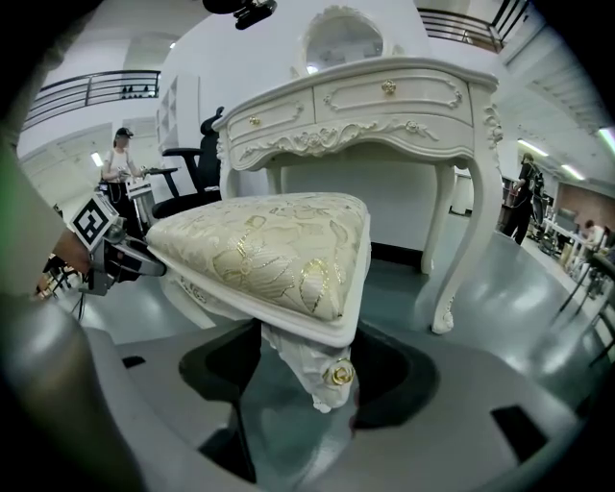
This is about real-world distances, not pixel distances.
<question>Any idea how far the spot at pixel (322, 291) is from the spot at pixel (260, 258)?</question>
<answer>38mm.</answer>
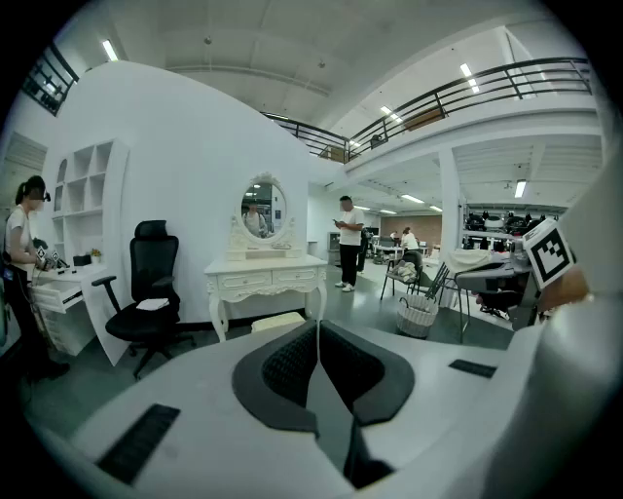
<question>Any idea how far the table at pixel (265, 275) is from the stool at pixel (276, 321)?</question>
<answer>346mm.</answer>
